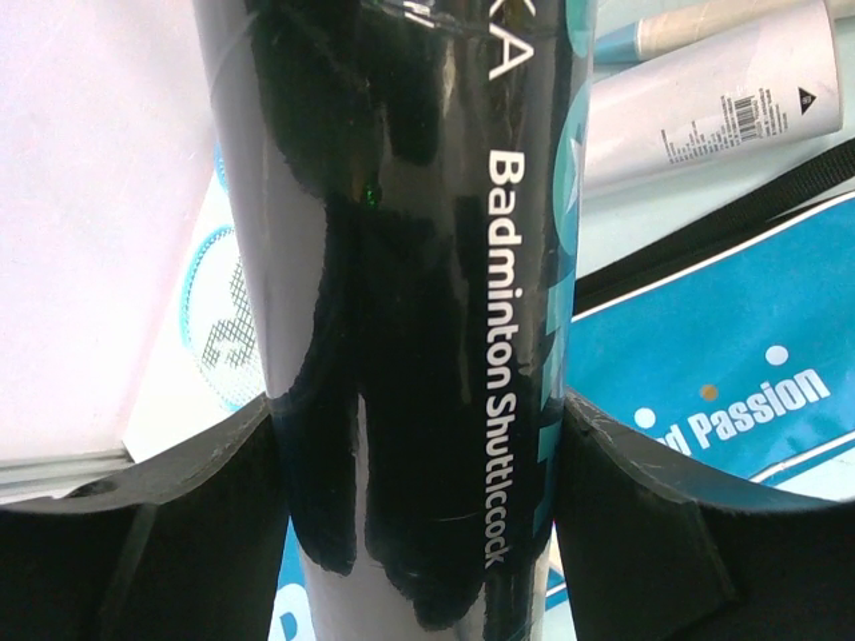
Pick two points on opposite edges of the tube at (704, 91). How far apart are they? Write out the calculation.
Real size ≈ 6.0 cm
Endpoints: (692, 45), (722, 156)
Size in the image = sqrt((722 - 692)^2 + (156 - 45)^2) = 115 px
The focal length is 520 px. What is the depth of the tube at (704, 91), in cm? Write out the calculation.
Depth = focal length * real size / size in the image = 520 * 6.0 / 115 = 27.1 cm
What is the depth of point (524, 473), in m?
0.100
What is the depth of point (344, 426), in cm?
9.1
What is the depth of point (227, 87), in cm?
7.6
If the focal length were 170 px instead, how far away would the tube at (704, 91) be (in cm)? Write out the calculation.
Depth = focal length * real size / size in the image = 170 * 6.0 / 115 = 8.9 cm
